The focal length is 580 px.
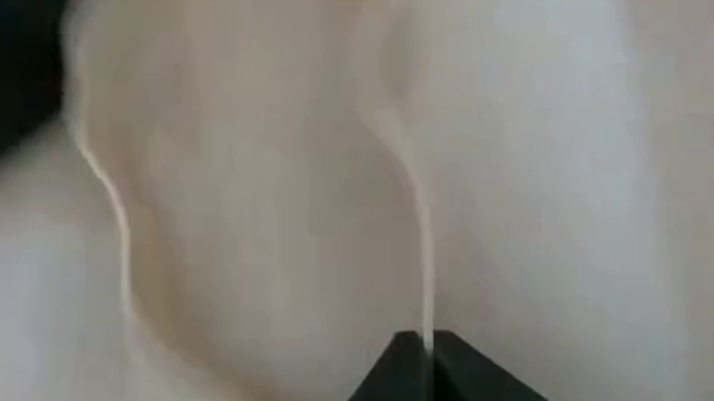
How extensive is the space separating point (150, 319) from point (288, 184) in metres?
0.04

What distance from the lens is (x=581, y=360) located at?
0.328 feet

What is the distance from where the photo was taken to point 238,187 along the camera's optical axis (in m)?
0.12

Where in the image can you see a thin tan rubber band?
(427, 265)

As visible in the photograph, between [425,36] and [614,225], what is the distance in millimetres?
54

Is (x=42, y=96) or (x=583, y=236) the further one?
(x=42, y=96)

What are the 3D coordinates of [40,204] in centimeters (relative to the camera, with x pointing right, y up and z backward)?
(-7.2, -0.1, -13.3)

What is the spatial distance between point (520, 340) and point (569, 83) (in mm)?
51

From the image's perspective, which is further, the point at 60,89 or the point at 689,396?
the point at 60,89

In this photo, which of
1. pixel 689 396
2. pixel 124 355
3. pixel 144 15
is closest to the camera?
pixel 689 396

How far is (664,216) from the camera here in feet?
0.34

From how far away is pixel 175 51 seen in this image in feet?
0.45

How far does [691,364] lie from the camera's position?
96 millimetres

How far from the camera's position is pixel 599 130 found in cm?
11.1

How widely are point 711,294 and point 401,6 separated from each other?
3.25 inches

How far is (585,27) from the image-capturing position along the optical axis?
0.12 metres

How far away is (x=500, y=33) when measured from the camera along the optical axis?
0.12 m

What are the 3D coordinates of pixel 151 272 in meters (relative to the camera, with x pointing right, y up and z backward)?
(-0.044, -0.015, -0.124)
